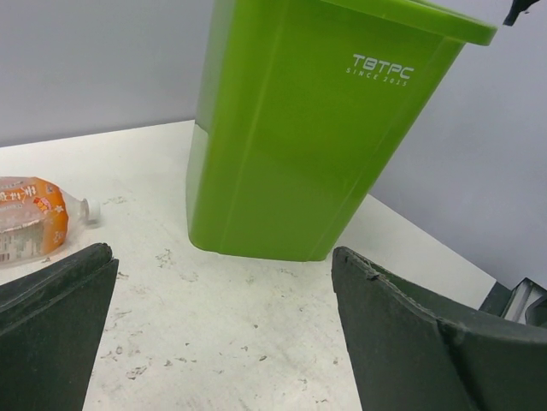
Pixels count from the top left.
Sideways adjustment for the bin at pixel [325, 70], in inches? 4in to the right.
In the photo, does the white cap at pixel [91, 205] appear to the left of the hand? Yes.
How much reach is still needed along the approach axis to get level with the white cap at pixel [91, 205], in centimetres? 25cm.
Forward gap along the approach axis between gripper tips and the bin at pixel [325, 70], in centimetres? 28cm.
